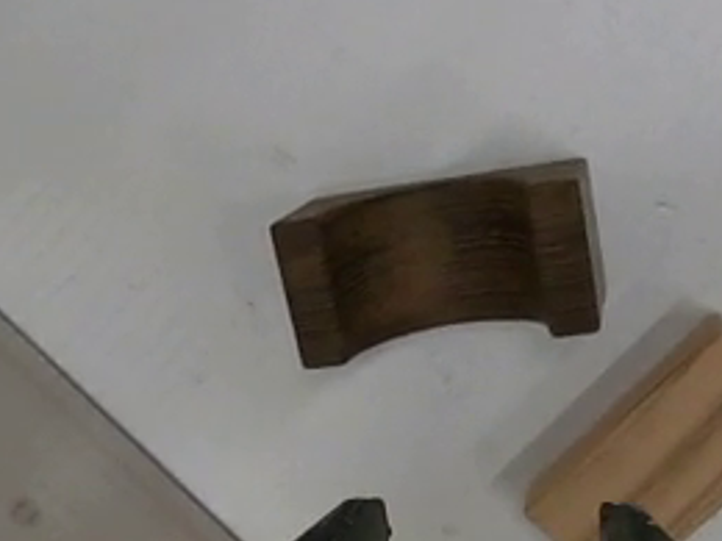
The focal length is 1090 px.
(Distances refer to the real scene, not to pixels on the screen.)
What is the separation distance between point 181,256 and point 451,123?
2.66 inches

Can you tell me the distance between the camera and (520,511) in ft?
0.804

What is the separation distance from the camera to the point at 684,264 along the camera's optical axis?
223 millimetres

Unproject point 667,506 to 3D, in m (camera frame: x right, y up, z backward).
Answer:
(0.065, -0.050, -0.221)

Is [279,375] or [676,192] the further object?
[279,375]

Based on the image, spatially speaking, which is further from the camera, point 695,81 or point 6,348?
point 6,348

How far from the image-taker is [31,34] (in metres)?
0.246

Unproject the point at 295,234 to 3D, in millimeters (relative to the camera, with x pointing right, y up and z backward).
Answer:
(-12, 6, -212)

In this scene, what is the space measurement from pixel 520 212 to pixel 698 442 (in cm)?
6.1

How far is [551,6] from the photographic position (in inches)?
8.60

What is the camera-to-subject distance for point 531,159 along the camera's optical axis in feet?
0.741

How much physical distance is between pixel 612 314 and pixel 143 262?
0.105 meters

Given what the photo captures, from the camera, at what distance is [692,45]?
0.213m

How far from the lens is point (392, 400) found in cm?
24.6

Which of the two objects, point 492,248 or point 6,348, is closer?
point 492,248

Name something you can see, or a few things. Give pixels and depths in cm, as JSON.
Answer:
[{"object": "dark brown arch block", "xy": [440, 262], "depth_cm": 22.2}, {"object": "pale tan block", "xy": [670, 434], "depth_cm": 21.7}]

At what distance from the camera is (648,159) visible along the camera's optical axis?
220 mm

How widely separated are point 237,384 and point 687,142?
0.113m
